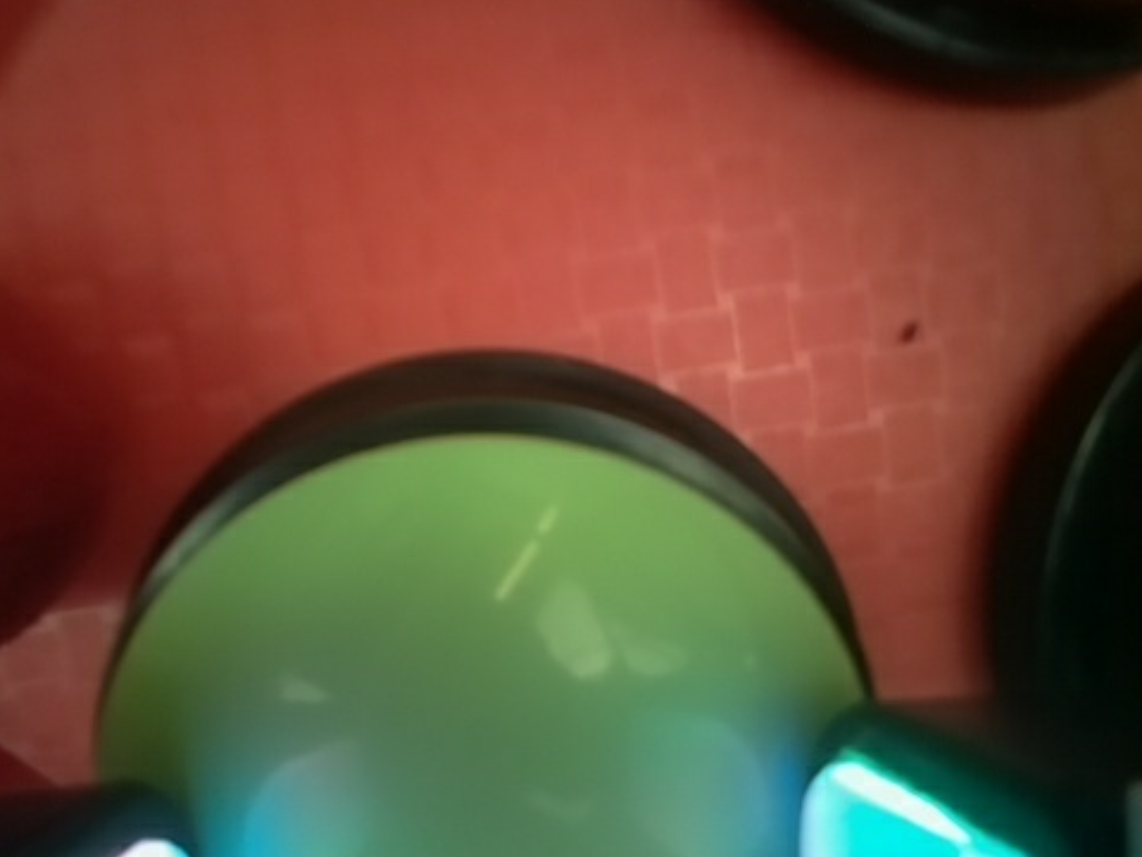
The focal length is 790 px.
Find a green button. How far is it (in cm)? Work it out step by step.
Position in the image: (484, 698)
Endpoints: (105, 771), (807, 771)
Apparent span = 807 - 105 = 702 px
Actual span: about 6.0 cm
Distance from the camera = focal length * actual span / apparent span = 790 * 6.0 / 702 = 6.8 cm
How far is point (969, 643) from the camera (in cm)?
9.8
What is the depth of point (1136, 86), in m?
0.09
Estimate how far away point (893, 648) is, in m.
0.10
